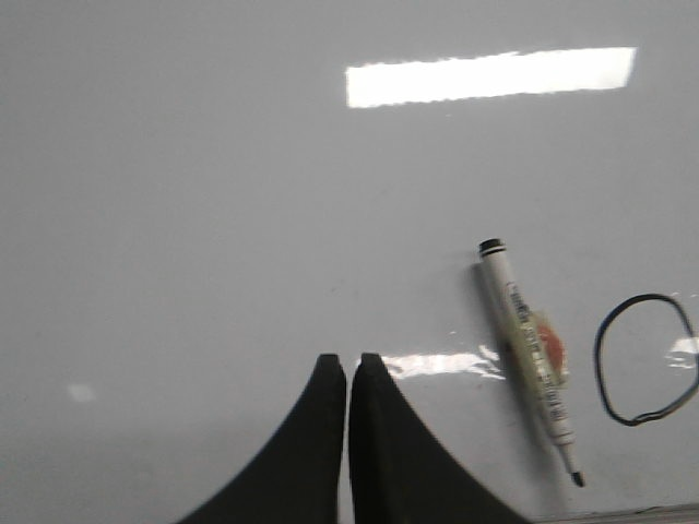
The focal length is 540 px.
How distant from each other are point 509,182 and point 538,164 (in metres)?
0.024

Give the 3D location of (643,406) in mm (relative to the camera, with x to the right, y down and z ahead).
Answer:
(169, 96, 313)

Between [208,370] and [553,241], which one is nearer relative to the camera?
[208,370]

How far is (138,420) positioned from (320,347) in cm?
11.0

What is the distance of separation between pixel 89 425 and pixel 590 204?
329 millimetres

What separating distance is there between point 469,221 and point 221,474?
209 mm

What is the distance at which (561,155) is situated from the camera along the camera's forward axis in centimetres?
35.4

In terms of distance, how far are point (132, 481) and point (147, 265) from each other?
12.2 cm

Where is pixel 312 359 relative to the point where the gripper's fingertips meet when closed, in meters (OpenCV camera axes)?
(-0.022, 0.038, 0.202)

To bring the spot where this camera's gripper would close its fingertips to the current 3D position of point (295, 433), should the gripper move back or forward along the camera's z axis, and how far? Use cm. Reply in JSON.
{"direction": "back", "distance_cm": 3.4}

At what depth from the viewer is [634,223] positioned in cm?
34.2

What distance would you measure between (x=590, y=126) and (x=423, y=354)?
0.189m

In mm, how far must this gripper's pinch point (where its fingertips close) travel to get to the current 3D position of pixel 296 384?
207

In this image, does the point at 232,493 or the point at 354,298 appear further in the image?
the point at 354,298

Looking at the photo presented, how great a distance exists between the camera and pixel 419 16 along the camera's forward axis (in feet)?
1.262

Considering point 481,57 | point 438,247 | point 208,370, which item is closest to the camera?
point 208,370

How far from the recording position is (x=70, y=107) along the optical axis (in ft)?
1.189

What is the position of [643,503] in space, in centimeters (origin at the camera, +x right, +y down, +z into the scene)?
(16.2, 14.6, 30.0)

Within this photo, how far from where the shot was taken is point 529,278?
0.333m

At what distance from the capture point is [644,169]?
1.153 feet

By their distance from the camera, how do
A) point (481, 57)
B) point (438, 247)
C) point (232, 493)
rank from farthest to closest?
point (481, 57) → point (438, 247) → point (232, 493)

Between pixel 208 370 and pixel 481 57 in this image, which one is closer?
pixel 208 370

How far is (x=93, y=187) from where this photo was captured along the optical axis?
1.134 ft

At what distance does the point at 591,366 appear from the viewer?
0.319 m

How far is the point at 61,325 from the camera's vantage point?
1.055ft

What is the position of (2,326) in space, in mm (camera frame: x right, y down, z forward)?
(-205, 51, 321)

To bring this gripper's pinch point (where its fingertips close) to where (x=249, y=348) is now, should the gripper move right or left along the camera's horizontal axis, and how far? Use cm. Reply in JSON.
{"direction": "left", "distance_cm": 5.9}
